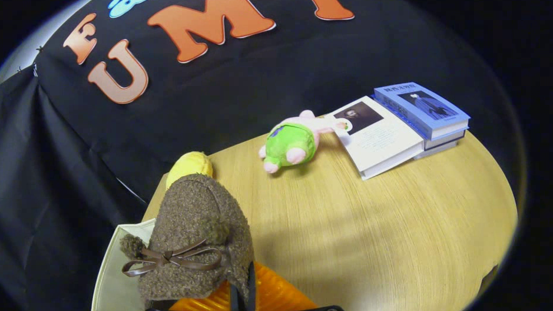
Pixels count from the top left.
Determine whether point (x=113, y=72) or the desk at (x=391, y=240) is closer to the camera.
The desk at (x=391, y=240).

Please determine how far apart the desk at (x=391, y=240) and the plush toy at (x=294, y=142) are.
0.293 meters.

Need depth of point (x=387, y=244) from the camera.
0.253 meters.

